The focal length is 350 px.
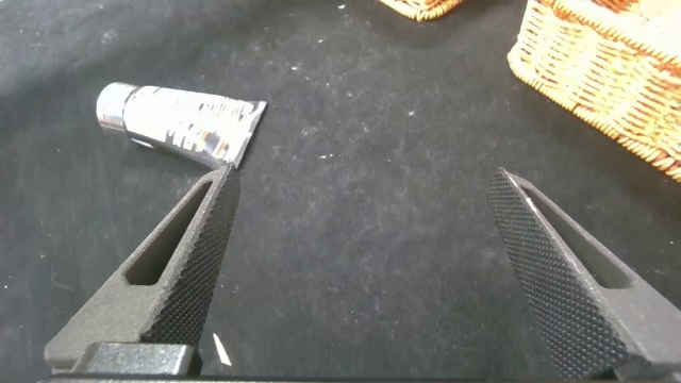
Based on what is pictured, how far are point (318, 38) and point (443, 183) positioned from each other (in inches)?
7.56

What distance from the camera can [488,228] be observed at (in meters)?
0.211

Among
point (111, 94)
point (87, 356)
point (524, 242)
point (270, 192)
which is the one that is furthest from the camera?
point (111, 94)

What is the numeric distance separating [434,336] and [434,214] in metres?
0.074

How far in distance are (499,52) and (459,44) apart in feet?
0.108

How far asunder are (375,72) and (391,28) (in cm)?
5.4

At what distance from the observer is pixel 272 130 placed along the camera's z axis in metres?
0.288

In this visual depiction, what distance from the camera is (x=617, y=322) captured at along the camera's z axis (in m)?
0.067

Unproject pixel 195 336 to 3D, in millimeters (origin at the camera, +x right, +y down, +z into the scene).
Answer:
(-37, 37, 90)

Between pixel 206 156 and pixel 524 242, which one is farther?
pixel 206 156

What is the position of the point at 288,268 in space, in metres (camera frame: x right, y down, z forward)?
(-0.033, 0.049, 0.230)

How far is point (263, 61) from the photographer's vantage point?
33.1cm

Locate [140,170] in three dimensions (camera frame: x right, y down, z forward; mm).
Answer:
(-173, -21, 301)

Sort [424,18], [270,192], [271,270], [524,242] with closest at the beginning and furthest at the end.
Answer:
[524,242] < [271,270] < [270,192] < [424,18]

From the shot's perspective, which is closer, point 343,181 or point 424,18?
point 343,181

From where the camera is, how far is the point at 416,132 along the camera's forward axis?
0.255 meters

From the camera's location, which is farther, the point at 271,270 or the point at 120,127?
the point at 120,127

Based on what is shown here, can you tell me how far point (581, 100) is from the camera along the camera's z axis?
0.222m

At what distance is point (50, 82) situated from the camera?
1.311 feet

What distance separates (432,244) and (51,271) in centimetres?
29.6

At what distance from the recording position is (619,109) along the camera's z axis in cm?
20.3

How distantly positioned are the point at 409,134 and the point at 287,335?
0.161m

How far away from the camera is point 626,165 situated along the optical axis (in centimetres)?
20.9
